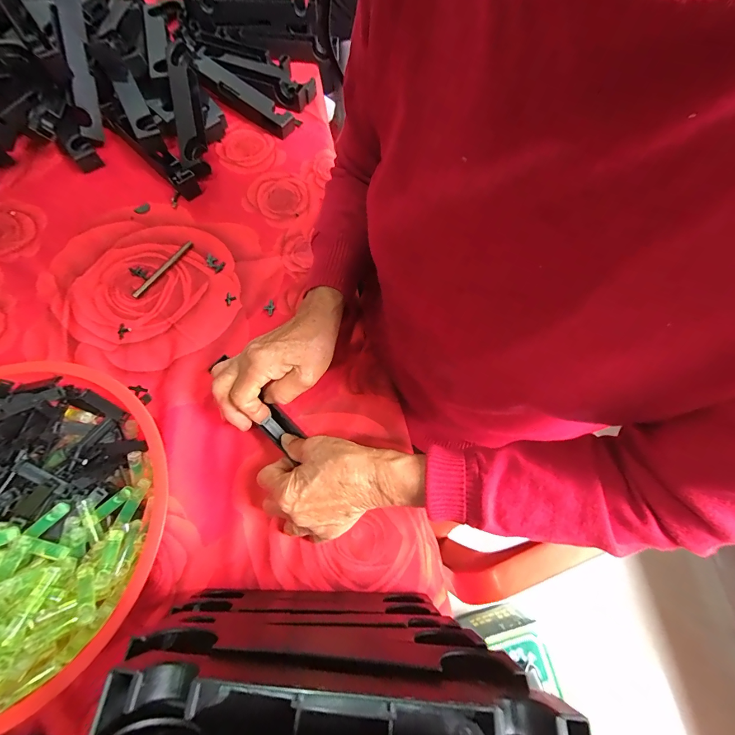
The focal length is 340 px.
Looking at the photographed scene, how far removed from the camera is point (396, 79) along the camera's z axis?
212 millimetres

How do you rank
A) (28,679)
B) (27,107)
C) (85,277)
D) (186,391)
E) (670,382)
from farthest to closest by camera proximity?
(27,107) > (85,277) > (186,391) > (28,679) > (670,382)

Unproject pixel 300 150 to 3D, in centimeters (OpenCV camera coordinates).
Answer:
(-10.1, -32.8, 51.6)

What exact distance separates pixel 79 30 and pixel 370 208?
0.534m

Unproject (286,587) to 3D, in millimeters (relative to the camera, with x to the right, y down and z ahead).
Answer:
(-71, 194, 302)

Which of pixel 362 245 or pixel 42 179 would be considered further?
pixel 42 179

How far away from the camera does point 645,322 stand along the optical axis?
0.153 m

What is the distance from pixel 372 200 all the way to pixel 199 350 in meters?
0.238

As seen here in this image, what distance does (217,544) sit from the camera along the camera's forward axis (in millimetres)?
312

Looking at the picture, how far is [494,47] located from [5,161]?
65.6 cm

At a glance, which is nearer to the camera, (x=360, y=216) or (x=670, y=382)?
(x=670, y=382)

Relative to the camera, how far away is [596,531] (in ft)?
0.706

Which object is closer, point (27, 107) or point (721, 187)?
point (721, 187)

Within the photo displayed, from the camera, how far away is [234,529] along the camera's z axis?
0.318 meters

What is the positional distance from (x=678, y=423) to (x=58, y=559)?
414 millimetres

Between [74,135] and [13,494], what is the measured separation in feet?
1.614

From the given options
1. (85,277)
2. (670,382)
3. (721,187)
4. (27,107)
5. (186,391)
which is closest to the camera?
(721,187)

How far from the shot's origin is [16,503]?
0.884 ft

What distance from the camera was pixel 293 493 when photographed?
10.28 inches

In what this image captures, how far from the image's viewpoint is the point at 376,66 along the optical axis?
8.81 inches

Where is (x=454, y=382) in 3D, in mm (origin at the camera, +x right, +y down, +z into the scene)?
(70, 12, 273)

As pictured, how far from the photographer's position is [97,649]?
224mm

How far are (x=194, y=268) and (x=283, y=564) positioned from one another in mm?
359
